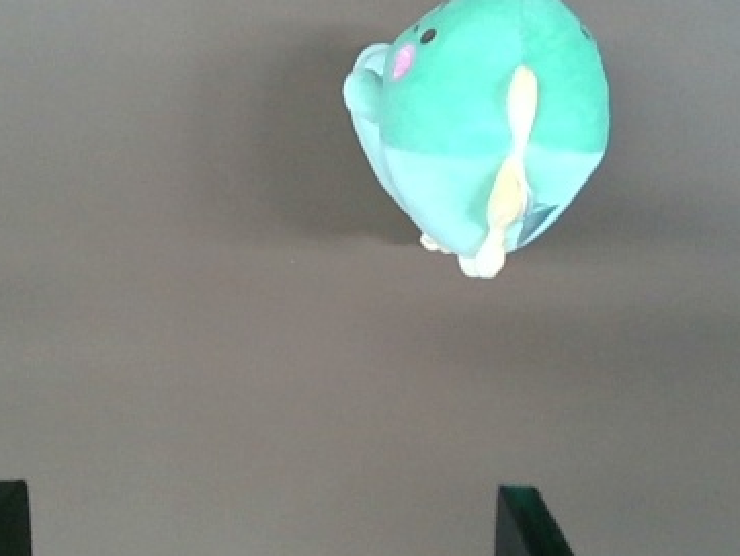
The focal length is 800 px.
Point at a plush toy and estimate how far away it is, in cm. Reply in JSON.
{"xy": [478, 111], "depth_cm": 32.8}
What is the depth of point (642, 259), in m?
0.52
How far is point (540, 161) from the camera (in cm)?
32.9
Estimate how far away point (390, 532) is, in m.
0.57
